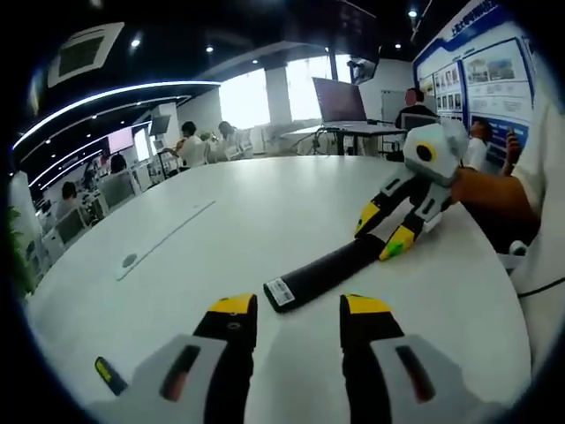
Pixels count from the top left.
What distance separates the spot at (259, 276) from the camera?
Answer: 0.199 m
Report the point-to-point distance between the spot at (276, 117) and the spot at (154, 221).
Answer: 4.589 m
quick q: the spot at (436, 244) under 0.48 m from the cam? Reply YES or NO.
Answer: YES
Of the spot at (410, 82) and the spot at (274, 188), which is a longer way from the camera?
Answer: The spot at (410, 82)
